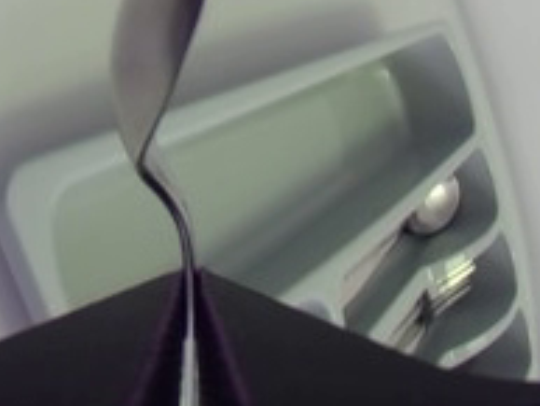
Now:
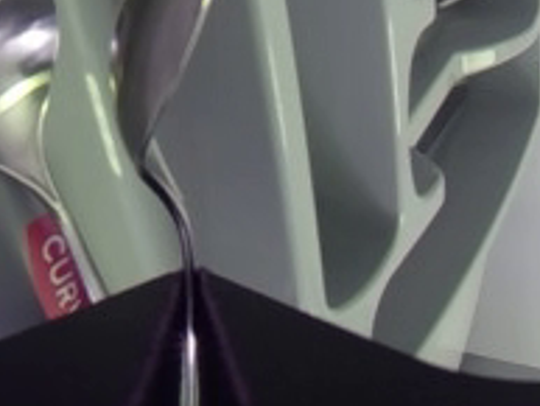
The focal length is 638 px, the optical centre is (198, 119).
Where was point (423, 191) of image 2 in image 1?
out of view
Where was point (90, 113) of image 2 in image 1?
out of view
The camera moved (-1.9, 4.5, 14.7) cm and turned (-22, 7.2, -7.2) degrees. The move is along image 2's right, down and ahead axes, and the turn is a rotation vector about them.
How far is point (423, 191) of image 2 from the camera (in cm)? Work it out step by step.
In image 1: out of view, so can't triangulate
Depth ≈ 19.1 cm
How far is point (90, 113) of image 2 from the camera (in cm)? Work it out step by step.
In image 1: out of view, so can't triangulate
Depth ≈ 13.0 cm
